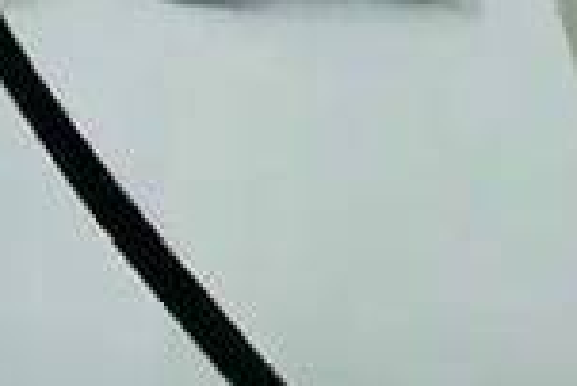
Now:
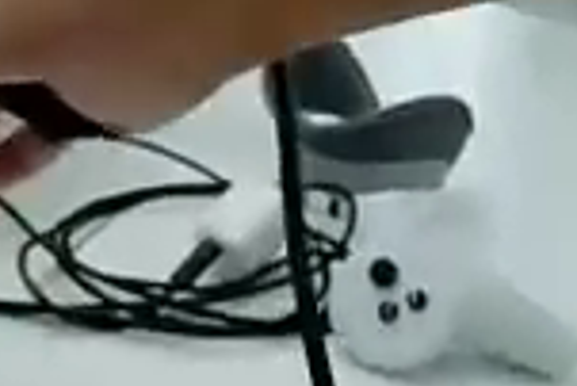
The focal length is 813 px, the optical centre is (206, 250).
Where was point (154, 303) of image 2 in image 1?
out of view
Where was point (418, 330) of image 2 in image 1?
out of view
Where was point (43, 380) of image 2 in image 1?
out of view
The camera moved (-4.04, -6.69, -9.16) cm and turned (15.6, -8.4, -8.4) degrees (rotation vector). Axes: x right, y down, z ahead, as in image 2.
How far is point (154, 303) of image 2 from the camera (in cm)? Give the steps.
In image 1: out of view, so can't triangulate
Depth by eye ≈ 40.9 cm
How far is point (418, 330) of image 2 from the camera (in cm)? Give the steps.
In image 1: out of view, so can't triangulate
Depth by eye ≈ 37.8 cm
